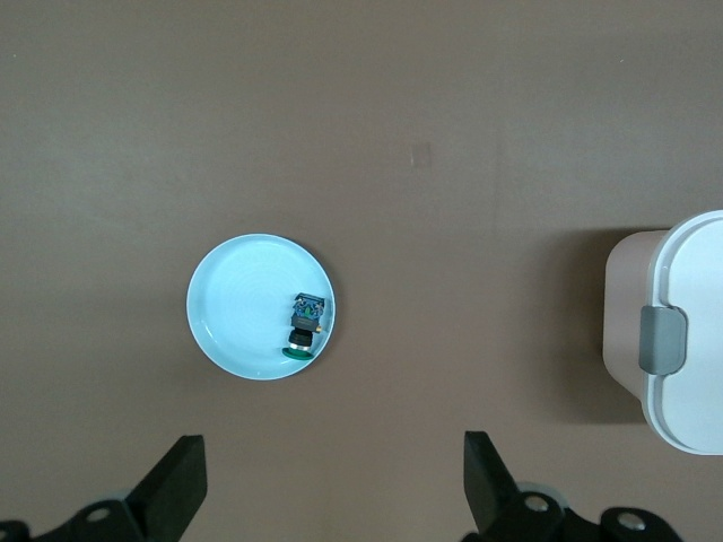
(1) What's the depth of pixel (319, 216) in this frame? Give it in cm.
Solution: 54.9
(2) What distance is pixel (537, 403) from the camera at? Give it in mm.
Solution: 572
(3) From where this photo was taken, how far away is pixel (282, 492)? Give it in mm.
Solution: 591
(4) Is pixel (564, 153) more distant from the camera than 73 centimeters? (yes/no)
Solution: No.
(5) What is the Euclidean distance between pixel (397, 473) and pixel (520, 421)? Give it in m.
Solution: 0.178
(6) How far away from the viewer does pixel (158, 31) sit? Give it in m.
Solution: 0.526
